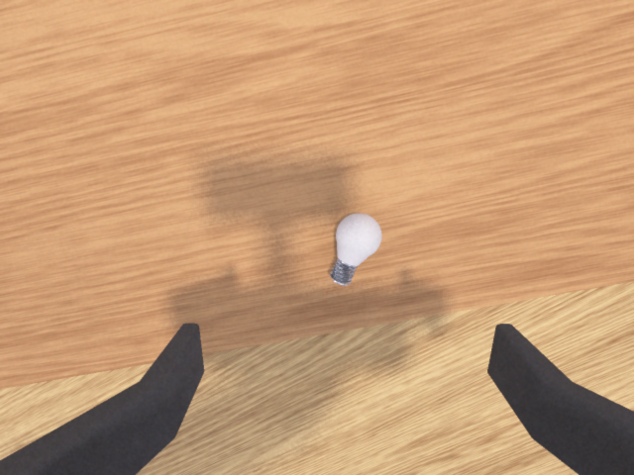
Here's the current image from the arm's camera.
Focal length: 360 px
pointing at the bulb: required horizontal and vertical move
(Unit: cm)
Right by 1.1 centimeters, up by 0.2 centimeters
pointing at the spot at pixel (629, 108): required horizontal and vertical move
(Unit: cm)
Right by 16.2 centimeters, up by 7.4 centimeters
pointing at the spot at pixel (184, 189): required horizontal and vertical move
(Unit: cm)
Left by 8.9 centimeters, up by 2.7 centimeters
